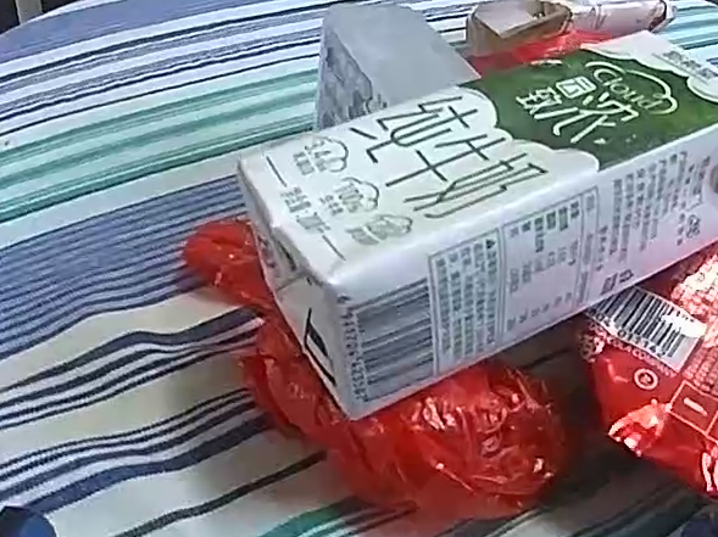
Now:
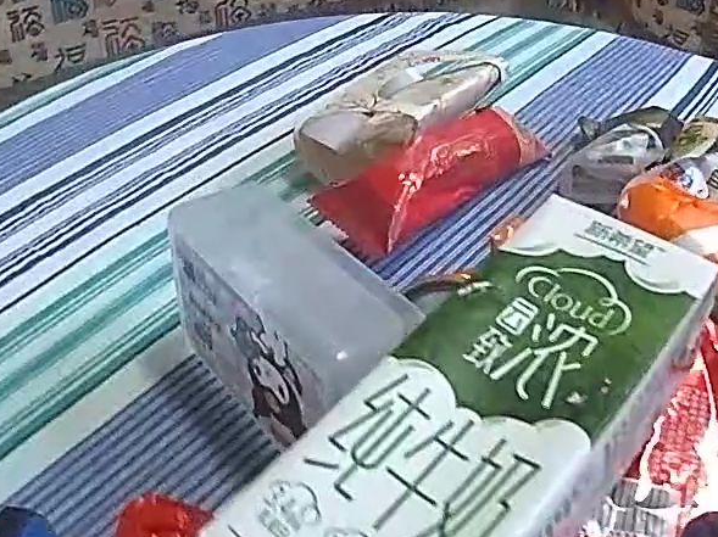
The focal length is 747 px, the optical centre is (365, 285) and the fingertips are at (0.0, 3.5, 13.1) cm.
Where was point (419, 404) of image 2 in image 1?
[463, 117]
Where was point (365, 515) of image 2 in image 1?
[382, 175]
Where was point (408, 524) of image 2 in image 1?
[416, 188]
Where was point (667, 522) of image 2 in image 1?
[684, 338]
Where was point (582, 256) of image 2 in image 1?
[651, 67]
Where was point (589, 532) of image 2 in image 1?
[601, 323]
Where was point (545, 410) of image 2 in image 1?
[570, 144]
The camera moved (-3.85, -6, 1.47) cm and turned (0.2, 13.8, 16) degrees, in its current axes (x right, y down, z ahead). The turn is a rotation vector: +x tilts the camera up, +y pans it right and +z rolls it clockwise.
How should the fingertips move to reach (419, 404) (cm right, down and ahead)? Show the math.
In image 1: (463, 117)
Lens distortion: small
Without the rotation = (463, 117) rotated by (-0.2, -13.8, -16) degrees = (234, 123)
Shift in y = 123 − 404 = -281 px
Pixels from centre = 123 − 285 = -162 px
Depth = (focal length × move down − pixels from centre × move ahead) ÷ shift = (747 × (-6) − (-162) × 1.47) ÷ (-281) = (-4482 − (-238.14)) ÷ (-281) = -4243.86 ÷ (-281) = 15.1 cm
Right of the camera = (x − centre x) × depth ÷ focal length = (419 − 365) × 15.1 ÷ 747 = 1.1 cm
Down from the camera = (y − centre y) × depth ÷ focal length = (404 − 285) × 15.1 ÷ 747 = 2.4 cm
From the fingertips = (right, down, depth) − fingertips = (1.1, 2.4, 15.1) − (0.0, 3.5, 13.1) = (1.1, -1.1, 2.0) cm
Between the fingers? no
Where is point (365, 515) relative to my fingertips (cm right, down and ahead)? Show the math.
In image 1: (382, 175)
Lens distortion: small
Without the rotation = (382, 175) rotated by (-0.2, -13.8, -16) degrees = (170, 200)
Shift in y = 200 − 515 = -315 px
Pixels from centre = 200 − 285 = -85 px
Depth = (focal length × move down − pixels from centre × move ahead) ÷ shift = (747 × (-6) − (-85) × 1.47) ÷ (-315) = (-4482 − (-124.95)) ÷ (-315) = -4357.05 ÷ (-315) = 13.8 cm
Right of the camera ≈ 0.0 cm
Down from the camera ≈ 4.4 cm
From the fingertips = (right, down, depth) − fingertips = (0.0, 4.4, 13.8) − (0.0, 3.5, 13.1) = (0.0, 0.9, 0.7) cm
Between the fingers? maybe
